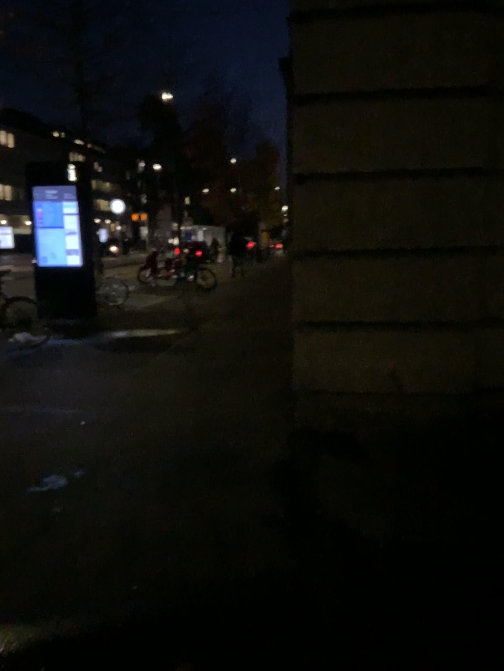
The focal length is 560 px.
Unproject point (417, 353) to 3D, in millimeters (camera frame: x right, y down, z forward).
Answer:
(1161, 180, 3926)

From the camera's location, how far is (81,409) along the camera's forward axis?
4.60 metres

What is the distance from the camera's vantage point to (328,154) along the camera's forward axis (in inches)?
149

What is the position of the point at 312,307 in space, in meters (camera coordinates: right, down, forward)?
(0.43, -0.15, 3.94)

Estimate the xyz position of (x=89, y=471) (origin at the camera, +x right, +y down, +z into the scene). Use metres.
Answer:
(-0.97, 0.86, 3.37)

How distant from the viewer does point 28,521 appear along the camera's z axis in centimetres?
276

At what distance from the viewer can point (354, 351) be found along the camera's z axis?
3.98m

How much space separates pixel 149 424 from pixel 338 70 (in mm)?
2806

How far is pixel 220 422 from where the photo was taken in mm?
4332

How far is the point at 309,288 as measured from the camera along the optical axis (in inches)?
154

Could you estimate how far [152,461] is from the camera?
3.54 metres

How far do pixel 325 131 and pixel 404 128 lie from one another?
51 cm

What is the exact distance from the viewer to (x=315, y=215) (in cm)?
384

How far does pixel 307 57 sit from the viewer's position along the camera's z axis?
3672 millimetres
